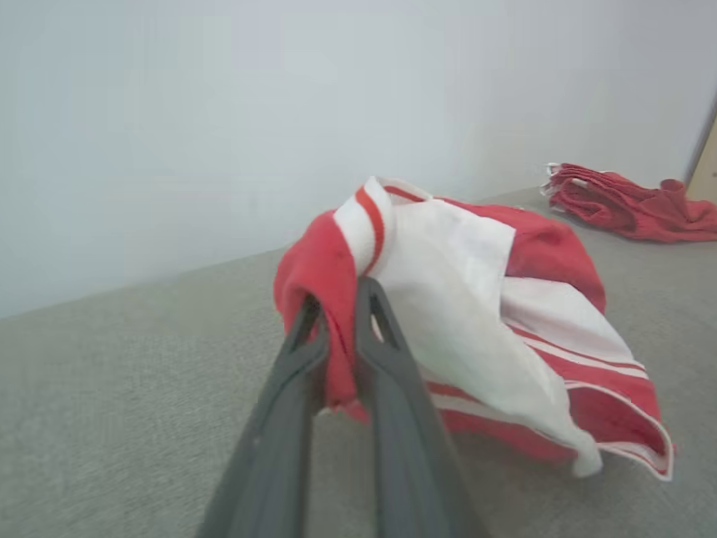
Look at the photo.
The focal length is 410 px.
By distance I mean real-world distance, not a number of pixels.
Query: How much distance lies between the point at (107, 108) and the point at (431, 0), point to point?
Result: 44.0 centimeters.
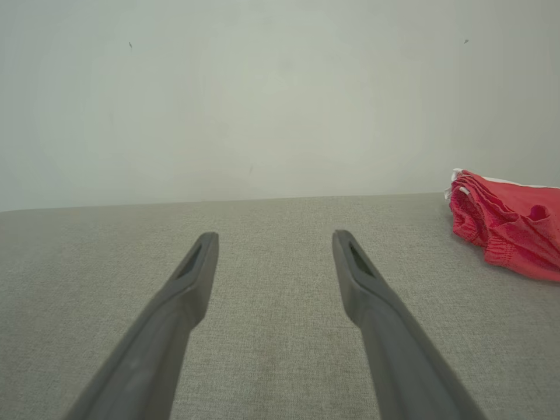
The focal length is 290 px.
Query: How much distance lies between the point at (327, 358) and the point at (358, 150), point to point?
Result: 44.1 centimeters.
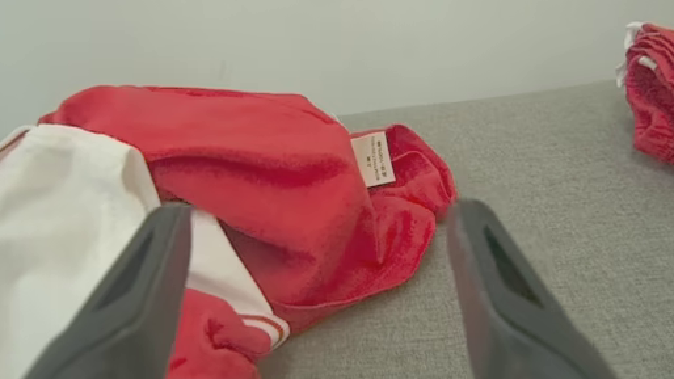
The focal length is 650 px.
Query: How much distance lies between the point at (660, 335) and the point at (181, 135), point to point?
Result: 19.8 centimeters.
